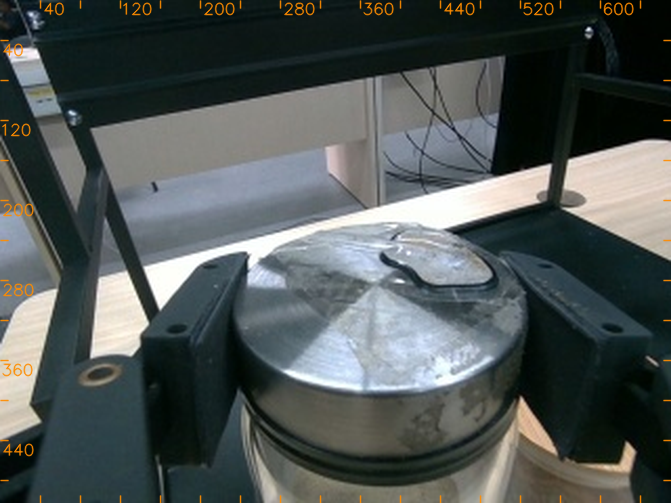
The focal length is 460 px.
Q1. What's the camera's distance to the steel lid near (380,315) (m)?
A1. Depth: 0.069m.

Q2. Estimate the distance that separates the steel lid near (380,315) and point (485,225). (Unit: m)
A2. ~0.383m

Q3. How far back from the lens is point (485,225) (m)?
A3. Its depth is about 0.426m.

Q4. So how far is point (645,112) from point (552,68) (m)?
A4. Estimated: 0.280m.

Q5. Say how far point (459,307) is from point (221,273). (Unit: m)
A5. Estimated: 0.045m.

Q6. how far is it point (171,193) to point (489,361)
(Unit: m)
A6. Close to 2.464m.

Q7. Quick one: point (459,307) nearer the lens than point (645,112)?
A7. Yep

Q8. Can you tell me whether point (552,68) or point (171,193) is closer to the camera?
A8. Point (552,68) is nearer.

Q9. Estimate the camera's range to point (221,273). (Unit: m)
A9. Point (221,273) sits about 0.087m away.

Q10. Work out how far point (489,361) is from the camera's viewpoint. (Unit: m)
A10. That's 0.063m.

